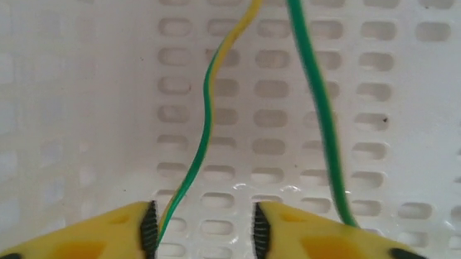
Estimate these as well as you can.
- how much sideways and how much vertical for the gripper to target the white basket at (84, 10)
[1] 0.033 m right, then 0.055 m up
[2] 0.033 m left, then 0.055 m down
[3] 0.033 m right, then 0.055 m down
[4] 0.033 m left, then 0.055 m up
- 4
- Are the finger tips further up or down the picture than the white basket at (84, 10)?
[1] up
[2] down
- 2
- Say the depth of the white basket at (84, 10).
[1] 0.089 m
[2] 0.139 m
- 1
